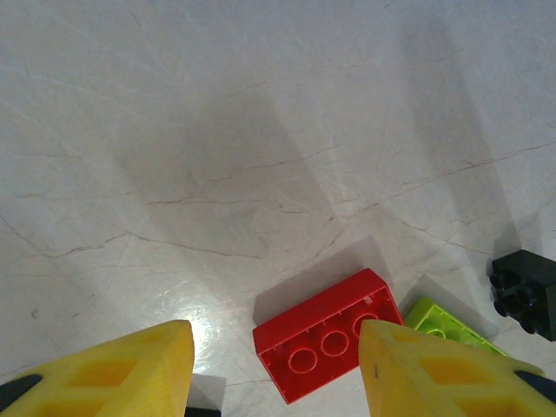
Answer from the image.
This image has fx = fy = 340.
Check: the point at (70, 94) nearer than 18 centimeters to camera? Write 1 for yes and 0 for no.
1

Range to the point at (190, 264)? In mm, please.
Around 155 millimeters.

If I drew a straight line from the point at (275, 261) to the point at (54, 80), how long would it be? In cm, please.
Approximately 11.8 centimeters.

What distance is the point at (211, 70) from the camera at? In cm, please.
Depth: 13.9 centimeters.

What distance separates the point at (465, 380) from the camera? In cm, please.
6.7 centimeters from the camera.

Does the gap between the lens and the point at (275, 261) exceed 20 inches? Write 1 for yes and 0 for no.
0

